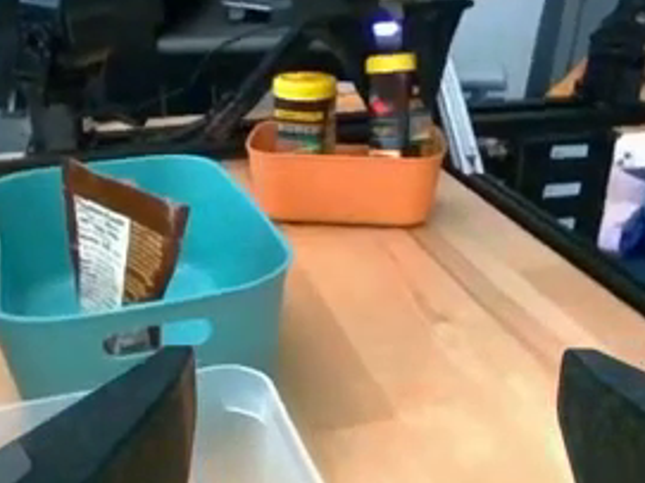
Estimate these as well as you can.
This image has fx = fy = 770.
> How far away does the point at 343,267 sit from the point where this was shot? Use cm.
about 54.8 cm
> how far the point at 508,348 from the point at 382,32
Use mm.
about 261 mm
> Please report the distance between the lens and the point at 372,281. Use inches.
about 20.8 in
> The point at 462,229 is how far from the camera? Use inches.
about 24.0 in
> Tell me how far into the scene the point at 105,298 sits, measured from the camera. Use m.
about 0.366 m
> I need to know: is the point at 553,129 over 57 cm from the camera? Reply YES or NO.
YES
